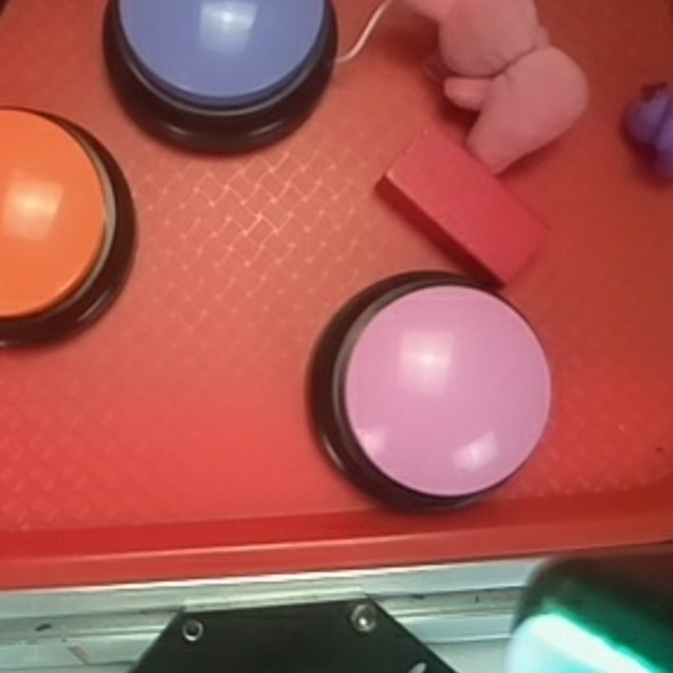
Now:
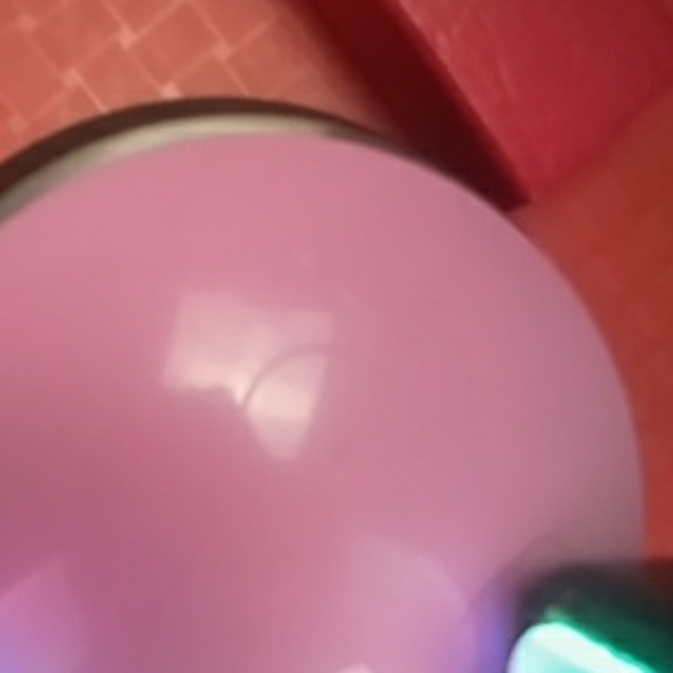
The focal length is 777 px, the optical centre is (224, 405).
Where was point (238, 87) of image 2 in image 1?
[406, 264]
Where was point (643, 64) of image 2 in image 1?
[533, 236]
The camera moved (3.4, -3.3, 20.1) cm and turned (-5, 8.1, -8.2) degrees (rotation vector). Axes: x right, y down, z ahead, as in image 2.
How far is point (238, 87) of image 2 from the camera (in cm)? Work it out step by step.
Same point in image 1: (406, 264)
Lens distortion: small
Corrected for the turn = (406, 264) rotated by (5, -8.1, 8.2) degrees = (318, 217)
Disparity in y = 217 - 87 = 130 px
Pixels from centre = 217 - 405 = -188 px
Depth = (focal length · move down - pixels from centre · move ahead) / disparity = (777 · (-3.3) - (-188) · 20.1) / 130 = (-2564.1 - (-3778.8)) / 130 = 1214.7 / 130 = 9.3 cm
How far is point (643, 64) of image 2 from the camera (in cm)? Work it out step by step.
Same point in image 1: (533, 236)
Lens distortion: too large to triangulate
Depth by eye ≈ 8.4 cm
